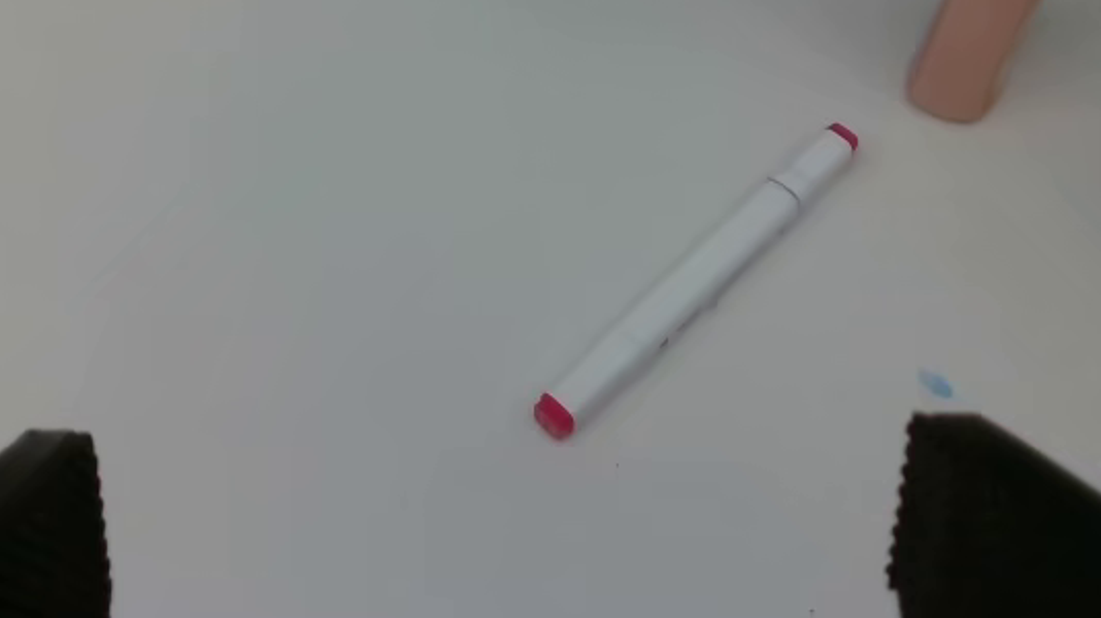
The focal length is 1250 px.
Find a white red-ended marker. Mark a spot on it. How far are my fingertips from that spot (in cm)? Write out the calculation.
Where the fingertips would meet: at (499, 462), depth ≈ 12.4 cm
White red-ended marker: at (697, 281), depth ≈ 38.3 cm
Ahead = object depth − fingertip depth = 38.3 − 12.4 = 25.9 cm
Right of the fingertips ≈ 6.8 cm
Down from the fingertips ≈ 0.8 cm
Straight-line distance = √(ahead² + right² + down²) = √(25.9² + 6.8² + 0.8²) = 26.8 cm
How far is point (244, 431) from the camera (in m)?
0.370
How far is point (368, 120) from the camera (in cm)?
44.3
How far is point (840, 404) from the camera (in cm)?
36.7
